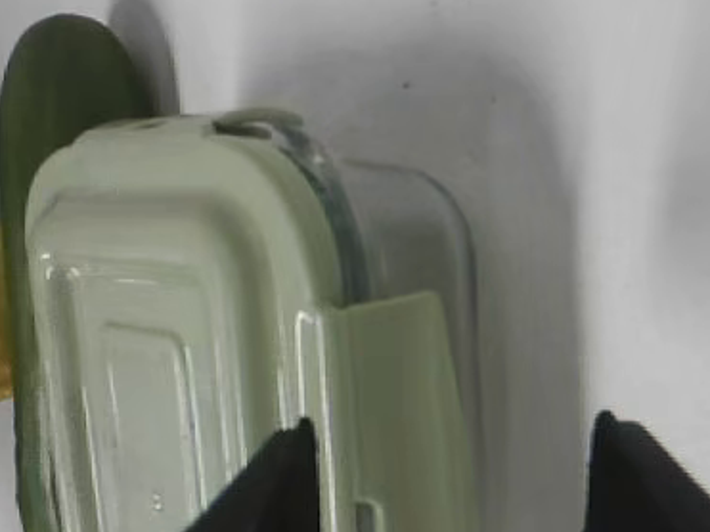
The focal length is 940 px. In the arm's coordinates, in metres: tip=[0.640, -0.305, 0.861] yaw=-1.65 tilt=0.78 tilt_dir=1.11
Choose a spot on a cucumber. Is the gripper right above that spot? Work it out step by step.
Cucumber: pixel (75, 81)
Going straight down, the gripper lands at: (688, 386)
Offset right in the picture ≈ -0.163 m
Offset up in the picture ≈ 0.058 m
Picture right, in the arm's axes = (cos(yaw), sin(yaw)) = (cos(-1.65), sin(-1.65)) = (-0.079, -0.997)
Picture up, in the arm's axes = (-sin(yaw), cos(yaw)) = (0.997, -0.079)
Move = offset right * picture right + offset up * picture up = -0.163 * (-0.079, -0.997) + 0.058 * (0.997, -0.079) = (0.071, 0.158) m
Goal = tip + move = (0.640, -0.305) + (0.071, 0.158) = (0.711, -0.147) m
Length of the move = sqrt(0.071^2 + 0.158^2) = 0.173 m
Lined up (within 0.02 m)? 0.173 >= 0.02, so no
